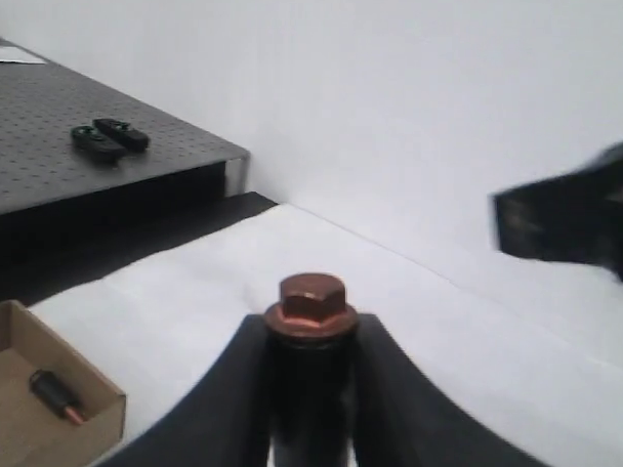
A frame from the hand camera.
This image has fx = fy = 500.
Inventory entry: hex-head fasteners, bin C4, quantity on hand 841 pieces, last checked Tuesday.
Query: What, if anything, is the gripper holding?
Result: It appears to be holding an object with a reddish-brown, hexagonal top, like a bolt head.
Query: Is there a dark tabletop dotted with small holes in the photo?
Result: Yes, a dark tabletop with small holes is at the upper left.
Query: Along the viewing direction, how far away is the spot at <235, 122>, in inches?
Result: 34.6 inches
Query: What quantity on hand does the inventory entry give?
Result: 841 pieces
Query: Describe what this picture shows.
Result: A dark gripper is over a white surface, with an open cardboard box at the lower left, a dark perforated tabletop behind it, and a blurry dark shape at the right.
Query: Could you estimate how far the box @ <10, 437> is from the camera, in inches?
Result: 15.8 inches
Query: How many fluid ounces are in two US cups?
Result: 16 fluid ounces
